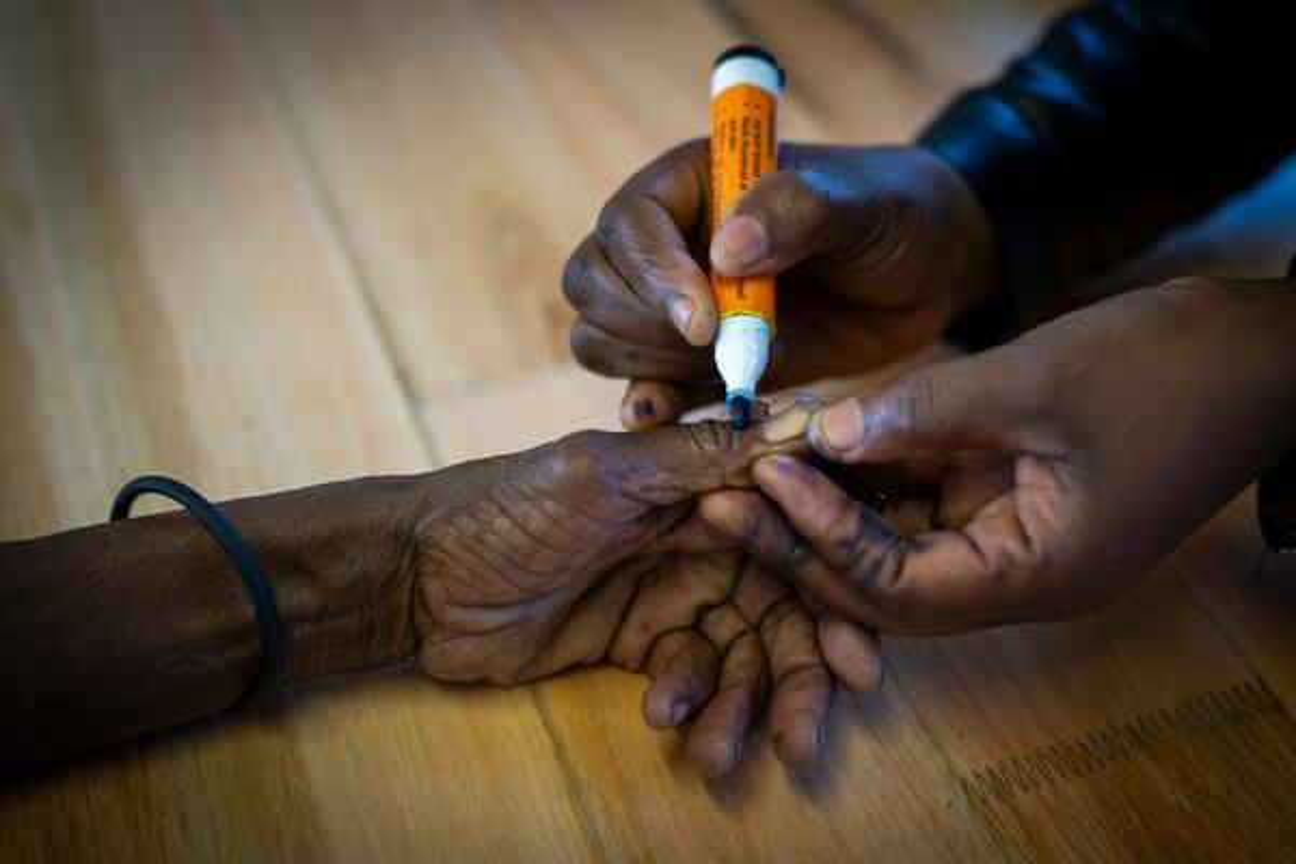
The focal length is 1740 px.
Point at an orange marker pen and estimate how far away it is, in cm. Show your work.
Pixel: (729, 180)
Edges: (741, 46), (741, 426)
Apparent span = 426 - 46 = 380 px
Real span ≈ 11.2 cm
Depth = focal length × real span / apparent span = 1740 × 11.2 / 380 = 51.3 cm
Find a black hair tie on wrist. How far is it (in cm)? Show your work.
Pixel: (238, 560)
Edges: (154, 476), (281, 662)
Apparent span = √((281 - 154)² + (662 - 476)²) = 225 px
Real span ≈ 6.4 cm
Depth = focal length × real span / apparent span = 1740 × 6.4 / 225 = 49.5 cm
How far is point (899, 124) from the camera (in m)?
0.711
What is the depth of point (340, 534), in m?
0.509
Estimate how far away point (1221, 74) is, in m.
0.626
